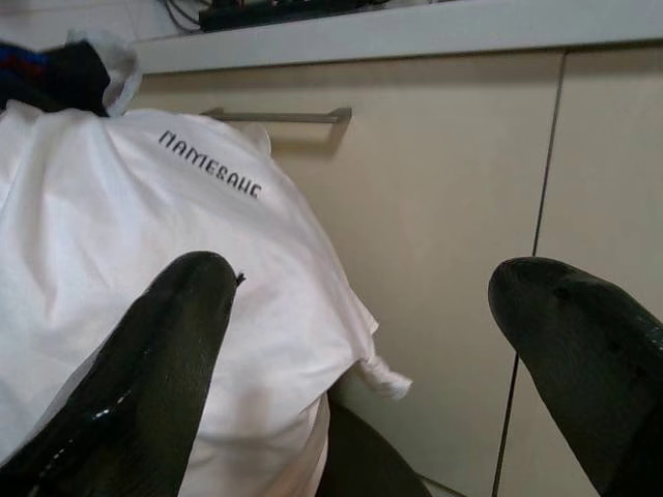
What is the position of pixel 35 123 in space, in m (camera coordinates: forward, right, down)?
(0.235, -0.166, -0.067)

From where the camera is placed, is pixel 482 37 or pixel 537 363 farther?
pixel 482 37

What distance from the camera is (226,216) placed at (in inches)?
9.61

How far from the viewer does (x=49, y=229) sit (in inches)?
7.70

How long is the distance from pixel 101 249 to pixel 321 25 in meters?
0.294

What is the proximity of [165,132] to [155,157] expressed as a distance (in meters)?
0.038

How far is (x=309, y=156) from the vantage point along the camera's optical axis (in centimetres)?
47.5

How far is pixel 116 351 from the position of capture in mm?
63

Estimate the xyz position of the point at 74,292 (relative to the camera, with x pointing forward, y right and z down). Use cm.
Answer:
(18.7, -11.5, 2.2)

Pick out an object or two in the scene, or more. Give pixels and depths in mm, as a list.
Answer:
- white shirt (156, 237): 212 mm

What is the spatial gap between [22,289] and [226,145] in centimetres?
16.1

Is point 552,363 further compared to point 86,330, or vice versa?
point 86,330

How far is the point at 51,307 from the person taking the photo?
18.4cm

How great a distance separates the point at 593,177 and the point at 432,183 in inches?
5.24

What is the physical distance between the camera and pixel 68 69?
0.846ft

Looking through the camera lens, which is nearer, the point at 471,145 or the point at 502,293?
the point at 502,293

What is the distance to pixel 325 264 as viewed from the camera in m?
0.271

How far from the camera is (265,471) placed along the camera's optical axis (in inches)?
9.07
